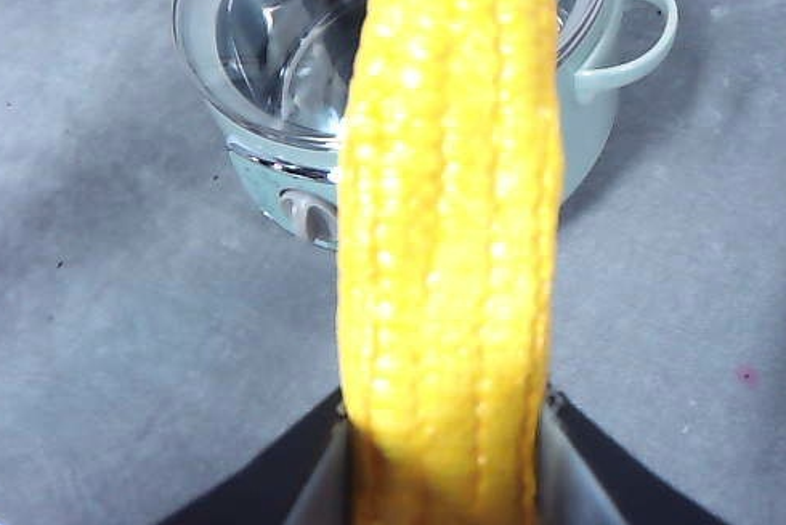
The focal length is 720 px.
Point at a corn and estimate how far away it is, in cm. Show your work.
Pixel: (449, 183)
Edges: (339, 272), (551, 275)
Size in the image = sqrt((551 - 339)**2 + (275 - 272)**2) = 212 px
Real size ~ 3.6 cm
Distance from the camera = focal length * real size / size in the image = 720 * 3.6 / 212 = 12.2 cm
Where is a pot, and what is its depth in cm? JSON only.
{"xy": [268, 39], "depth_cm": 43.9}
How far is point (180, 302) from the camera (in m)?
0.478
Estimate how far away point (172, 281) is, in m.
0.487
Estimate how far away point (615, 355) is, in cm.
41.2
